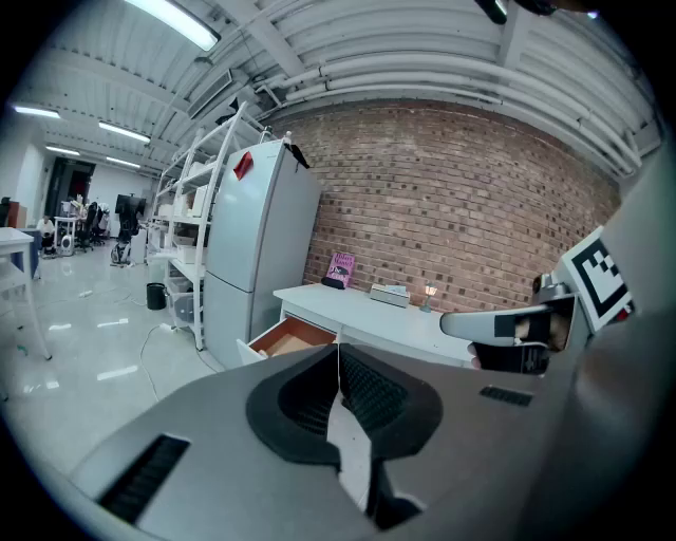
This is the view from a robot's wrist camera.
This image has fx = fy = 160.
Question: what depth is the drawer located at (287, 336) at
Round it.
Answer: Roughly 77 centimetres.

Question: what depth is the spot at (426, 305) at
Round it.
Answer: Roughly 90 centimetres.

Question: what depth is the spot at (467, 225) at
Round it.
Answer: Roughly 88 centimetres.

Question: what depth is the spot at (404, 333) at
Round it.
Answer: Roughly 55 centimetres.

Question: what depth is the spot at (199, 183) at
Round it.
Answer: Roughly 124 centimetres.

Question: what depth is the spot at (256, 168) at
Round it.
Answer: Roughly 74 centimetres.

